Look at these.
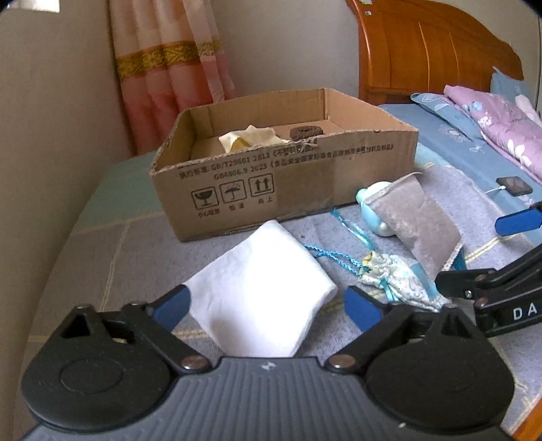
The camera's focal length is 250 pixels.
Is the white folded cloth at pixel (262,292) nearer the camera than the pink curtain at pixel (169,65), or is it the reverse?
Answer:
The white folded cloth
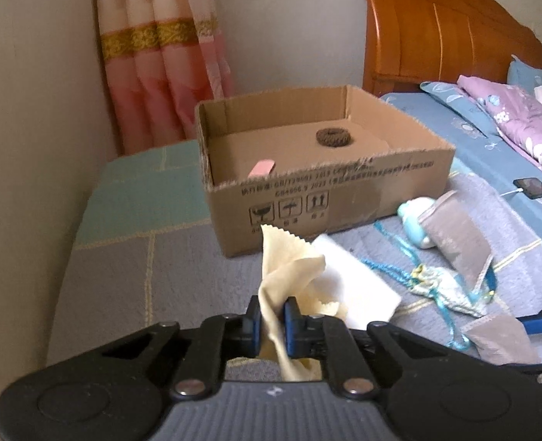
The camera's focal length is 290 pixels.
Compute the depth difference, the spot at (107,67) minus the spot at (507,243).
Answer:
0.276 m
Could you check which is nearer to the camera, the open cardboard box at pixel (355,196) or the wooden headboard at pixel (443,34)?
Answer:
The open cardboard box
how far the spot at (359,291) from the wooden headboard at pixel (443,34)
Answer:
1.376 m
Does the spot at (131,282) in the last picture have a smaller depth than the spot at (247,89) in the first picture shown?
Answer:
Yes
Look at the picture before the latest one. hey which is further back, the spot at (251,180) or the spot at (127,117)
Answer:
The spot at (127,117)
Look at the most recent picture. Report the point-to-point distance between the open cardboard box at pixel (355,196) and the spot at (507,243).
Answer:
0.202 m
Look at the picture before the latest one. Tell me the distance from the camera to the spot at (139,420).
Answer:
0.036 m
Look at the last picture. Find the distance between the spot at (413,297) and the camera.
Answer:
0.215 m
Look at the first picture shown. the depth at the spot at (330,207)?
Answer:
0.243 m
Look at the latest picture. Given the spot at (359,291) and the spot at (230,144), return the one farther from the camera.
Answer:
The spot at (230,144)
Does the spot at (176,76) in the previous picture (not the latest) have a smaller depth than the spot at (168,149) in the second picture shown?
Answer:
No
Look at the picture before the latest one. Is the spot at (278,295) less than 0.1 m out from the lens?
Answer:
No
